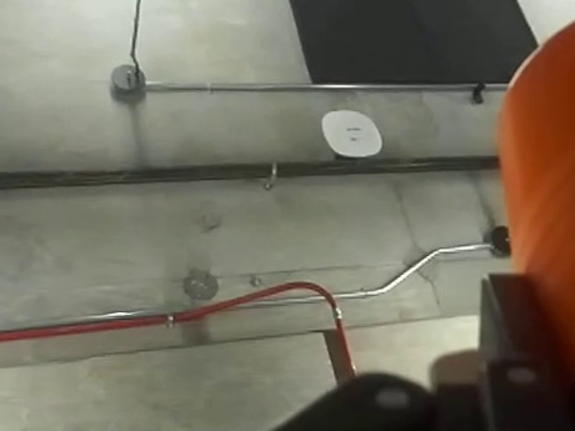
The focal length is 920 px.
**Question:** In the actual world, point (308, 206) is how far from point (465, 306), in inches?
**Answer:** 26.2 in

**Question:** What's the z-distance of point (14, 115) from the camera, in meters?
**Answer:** 3.213 m

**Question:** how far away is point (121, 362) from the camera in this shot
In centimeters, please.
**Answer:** 273.1 cm

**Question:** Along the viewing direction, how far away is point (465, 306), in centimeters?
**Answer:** 320.6 cm

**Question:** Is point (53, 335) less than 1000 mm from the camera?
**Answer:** no

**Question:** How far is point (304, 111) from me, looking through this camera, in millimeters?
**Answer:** 3553 mm

